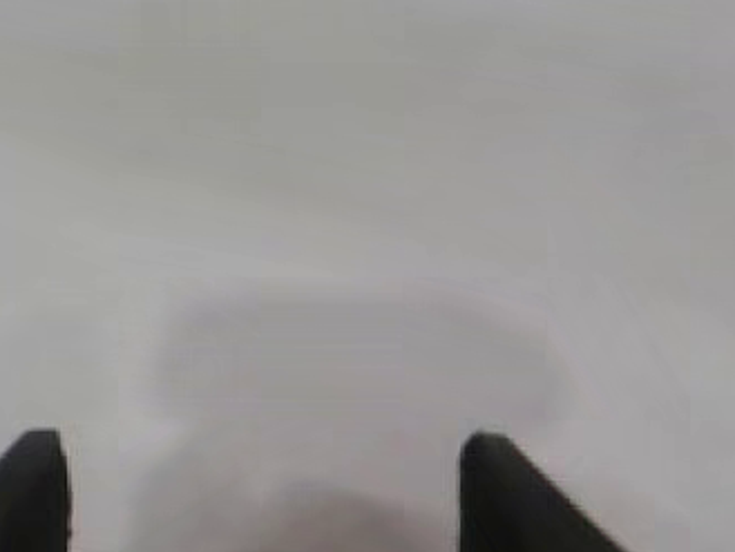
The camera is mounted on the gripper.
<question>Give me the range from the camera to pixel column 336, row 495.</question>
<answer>247 mm</answer>
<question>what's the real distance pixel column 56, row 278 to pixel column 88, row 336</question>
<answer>15 mm</answer>
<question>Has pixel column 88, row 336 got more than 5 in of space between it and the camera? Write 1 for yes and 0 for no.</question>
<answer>1</answer>
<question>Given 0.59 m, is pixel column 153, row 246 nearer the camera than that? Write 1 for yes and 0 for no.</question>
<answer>1</answer>
